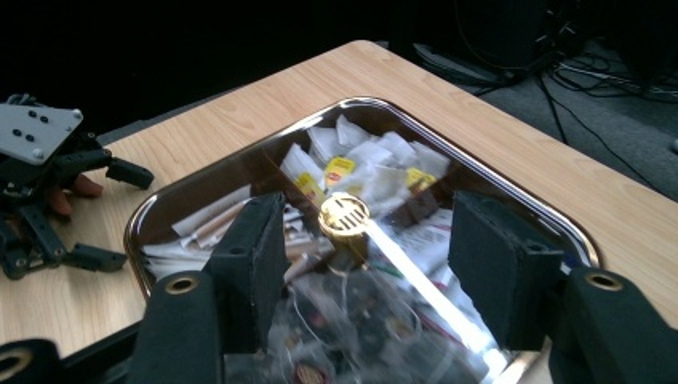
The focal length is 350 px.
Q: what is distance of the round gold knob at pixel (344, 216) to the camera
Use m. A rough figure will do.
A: 0.23 m.
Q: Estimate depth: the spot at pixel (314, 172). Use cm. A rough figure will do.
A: 30 cm.
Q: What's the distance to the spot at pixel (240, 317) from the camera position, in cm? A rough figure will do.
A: 7 cm.
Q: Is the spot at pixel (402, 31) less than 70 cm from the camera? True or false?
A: False.
